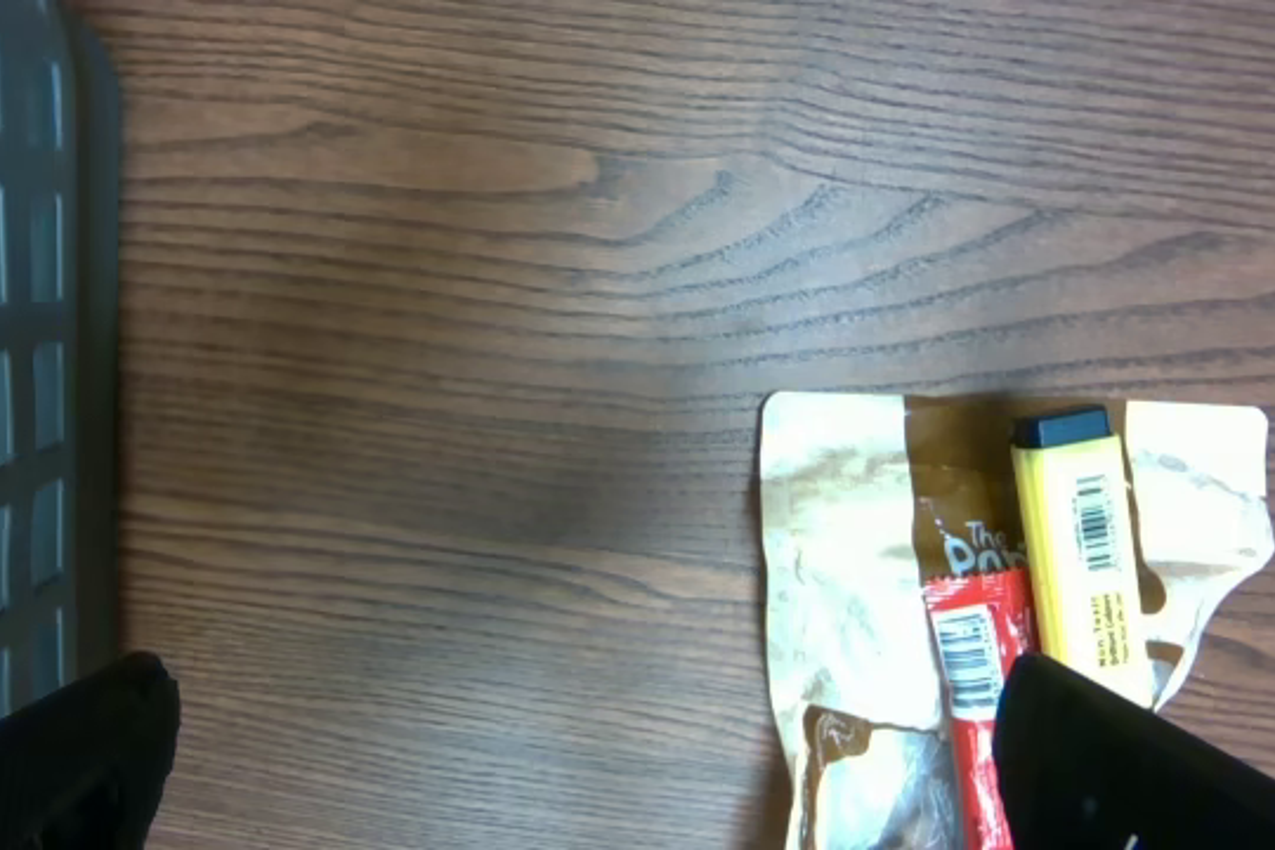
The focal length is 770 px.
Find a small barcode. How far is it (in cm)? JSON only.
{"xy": [1094, 487], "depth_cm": 20.2}
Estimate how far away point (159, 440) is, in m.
0.247
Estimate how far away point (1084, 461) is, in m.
0.201
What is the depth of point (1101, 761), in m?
0.070
